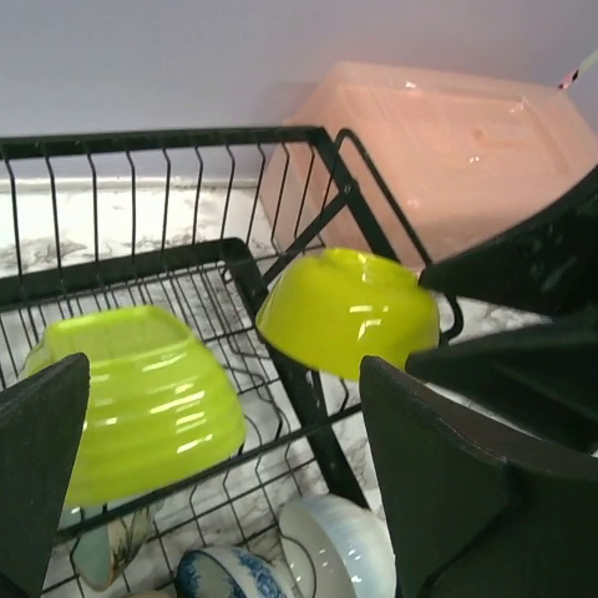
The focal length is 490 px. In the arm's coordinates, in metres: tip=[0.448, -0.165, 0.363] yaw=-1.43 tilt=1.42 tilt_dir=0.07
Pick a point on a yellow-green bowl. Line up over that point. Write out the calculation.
Yellow-green bowl: at (343, 305)
Spot straight below the gripper: (176, 419)
Gap right in the picture ≈ 0.084 m
Gap up in the picture ≈ 0.069 m
Picture right, in the arm's axes = (cos(yaw), sin(yaw)) = (cos(-1.43), sin(-1.43)) = (0.140, -0.990)
Picture up, in the arm's axes = (-sin(yaw), cos(yaw)) = (0.990, 0.140)
Move = gap right × picture right + gap up × picture up = 0.084 × (0.140, -0.990) + 0.069 × (0.990, 0.140) = (0.080, -0.073) m
Goal = tip + move = (0.448, -0.165) + (0.080, -0.073) = (0.528, -0.238) m
Length of the move = √(0.080² + (-0.073)²) = 0.108 m
Lined up before the move (within 0.02 m)? 0.108 ≥ 0.02, so no
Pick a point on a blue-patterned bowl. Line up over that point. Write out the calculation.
Blue-patterned bowl: at (218, 572)
Spot straight below the gripper: (176, 419)
Gap right in the picture ≈ 0.083 m
Gap up in the picture ≈ -0.049 m
Picture right, in the arm's axes = (cos(yaw), sin(yaw)) = (cos(-1.43), sin(-1.43)) = (0.140, -0.990)
Picture up, in the arm's axes = (-sin(yaw), cos(yaw)) = (0.990, 0.140)
Move = gap right × picture right + gap up × picture up = 0.083 × (0.140, -0.990) + (-0.049) × (0.990, 0.140) = (-0.037, -0.089) m
Goal = tip + move = (0.448, -0.165) + (-0.037, -0.089) = (0.411, -0.254) m
Length of the move = √((-0.037)² + (-0.089)²) = 0.096 m
Lined up before the move (within 0.02 m)? 0.096 ≥ 0.02, so no
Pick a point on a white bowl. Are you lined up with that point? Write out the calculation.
White bowl: at (336, 545)
Spot straight below the gripper: (176, 419)
Gap right in the picture ≈ 0.168 m
Gap up in the picture ≈ -0.031 m
Picture right, in the arm's axes = (cos(yaw), sin(yaw)) = (cos(-1.43), sin(-1.43)) = (0.140, -0.990)
Picture up, in the arm's axes = (-sin(yaw), cos(yaw)) = (0.990, 0.140)
Move = gap right × picture right + gap up × picture up = 0.168 × (0.140, -0.990) + (-0.031) × (0.990, 0.140) = (-0.007, -0.171) m
Goal = tip + move = (0.448, -0.165) + (-0.007, -0.171) = (0.441, -0.336) m
Length of the move = √((-0.007)² + (-0.171)²) = 0.171 m
Lined up (within 0.02 m)? 0.171 ≥ 0.02, so no
